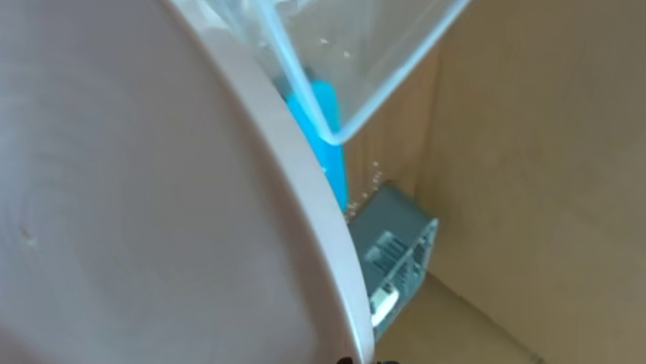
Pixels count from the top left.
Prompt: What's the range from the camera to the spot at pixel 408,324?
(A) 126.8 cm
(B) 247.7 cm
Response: A

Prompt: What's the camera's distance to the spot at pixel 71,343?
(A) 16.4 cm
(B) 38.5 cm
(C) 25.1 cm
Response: A

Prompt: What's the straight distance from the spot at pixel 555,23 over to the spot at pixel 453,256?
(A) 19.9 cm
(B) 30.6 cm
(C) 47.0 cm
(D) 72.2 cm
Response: D

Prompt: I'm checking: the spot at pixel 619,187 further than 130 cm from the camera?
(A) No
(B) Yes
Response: A

